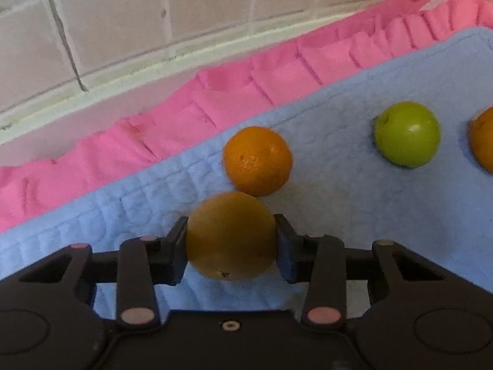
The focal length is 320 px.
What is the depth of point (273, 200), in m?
0.191
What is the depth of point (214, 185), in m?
0.196
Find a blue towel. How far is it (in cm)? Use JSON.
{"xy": [443, 209], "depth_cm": 18.2}
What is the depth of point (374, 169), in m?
0.203
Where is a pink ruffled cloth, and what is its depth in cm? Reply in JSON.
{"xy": [225, 95], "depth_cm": 24.5}
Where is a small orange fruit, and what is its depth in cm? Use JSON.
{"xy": [230, 230], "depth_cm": 12.3}
